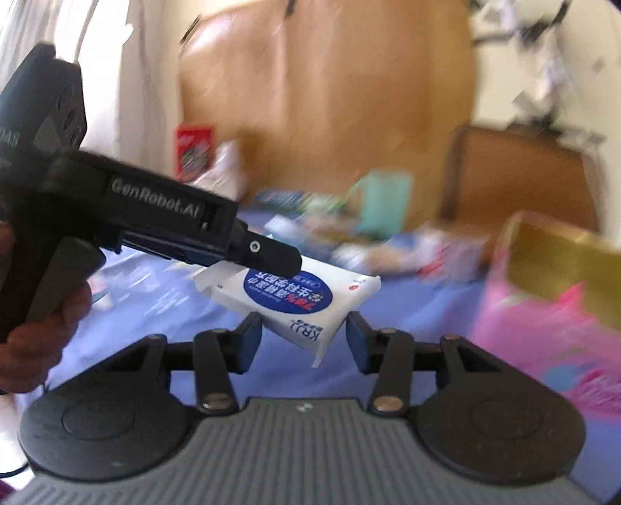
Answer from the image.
the point at (x=195, y=348) vs the point at (x=305, y=246), which is further away The point at (x=305, y=246), by depth.
What is the distance between the camera and the point at (x=332, y=361)? About 20.5 centimeters from the camera.
Now find how far the point at (x=476, y=203) is from the point at (x=195, y=348). Best guess: 53.7 centimeters.
How far is the point at (x=332, y=361) from the point at (x=305, y=246)? The distance is about 18.3 centimeters.
